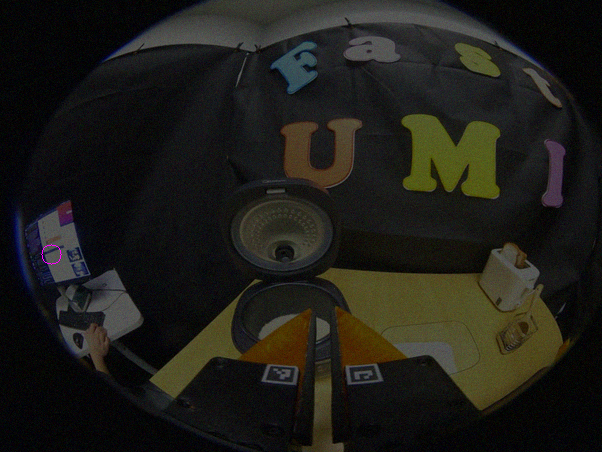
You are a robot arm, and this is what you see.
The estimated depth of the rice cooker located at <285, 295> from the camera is 15.7 inches.
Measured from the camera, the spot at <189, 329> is 31.1 inches away.
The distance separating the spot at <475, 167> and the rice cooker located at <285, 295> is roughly 25.6 inches.
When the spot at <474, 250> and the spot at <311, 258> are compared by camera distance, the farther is the spot at <474, 250>.
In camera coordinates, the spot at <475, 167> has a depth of 15.3 inches.
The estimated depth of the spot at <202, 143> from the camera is 28.6 inches.
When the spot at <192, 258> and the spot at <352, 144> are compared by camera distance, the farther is the spot at <192, 258>.
